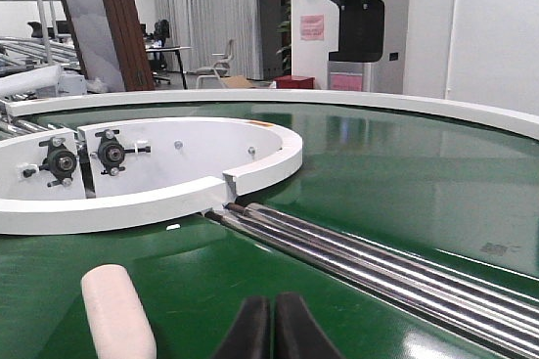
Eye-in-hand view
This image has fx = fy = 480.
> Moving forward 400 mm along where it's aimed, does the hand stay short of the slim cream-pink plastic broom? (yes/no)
no
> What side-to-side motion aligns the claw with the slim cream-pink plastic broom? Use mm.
Around 107 mm to the left.
